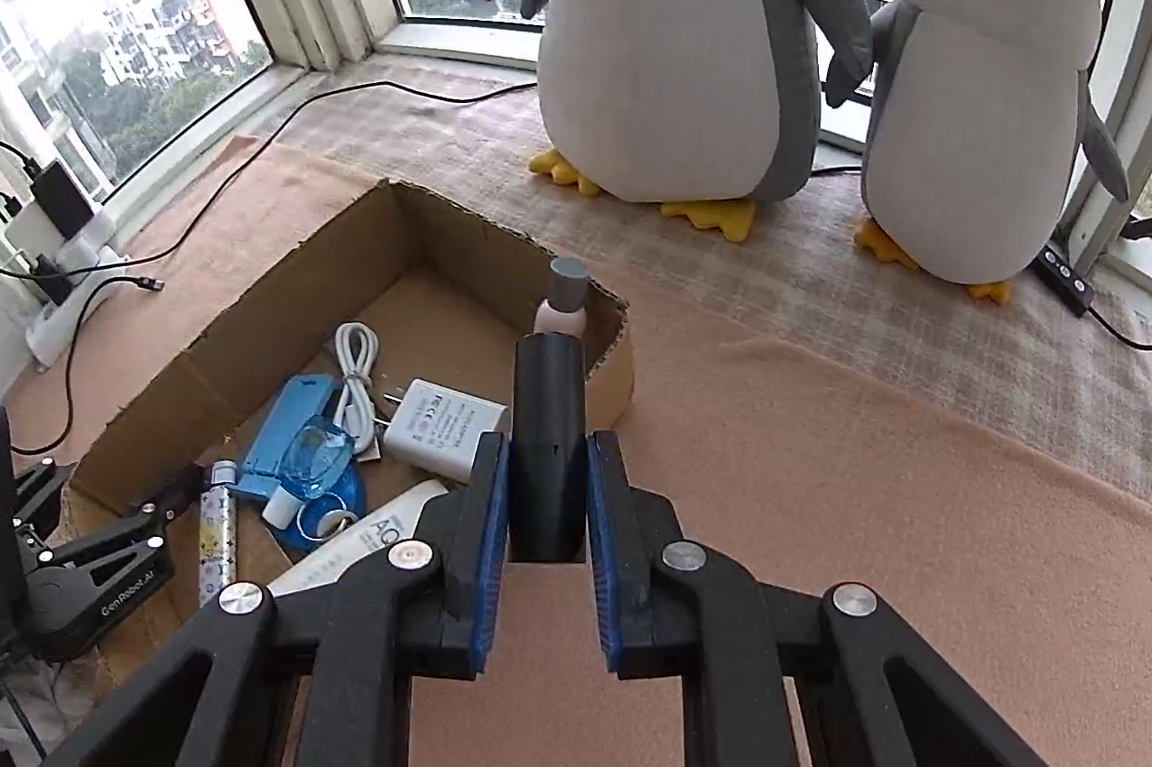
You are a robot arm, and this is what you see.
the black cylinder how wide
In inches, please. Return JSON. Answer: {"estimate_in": 0.6}
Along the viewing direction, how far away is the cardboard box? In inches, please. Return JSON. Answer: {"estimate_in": 12.3}
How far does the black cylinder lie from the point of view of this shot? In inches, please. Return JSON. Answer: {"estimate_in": 4.4}
